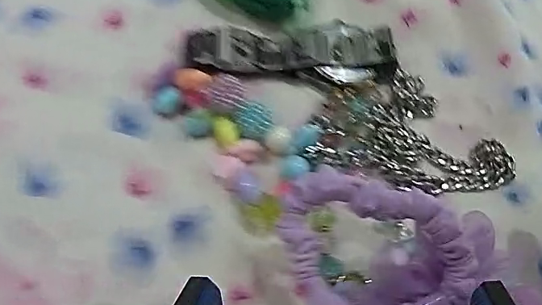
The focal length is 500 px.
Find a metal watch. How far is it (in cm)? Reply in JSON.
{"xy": [287, 50], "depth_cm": 19.0}
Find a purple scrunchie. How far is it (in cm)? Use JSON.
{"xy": [393, 267], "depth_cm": 14.4}
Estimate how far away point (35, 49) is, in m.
0.149
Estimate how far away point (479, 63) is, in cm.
20.7
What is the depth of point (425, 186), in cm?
18.1
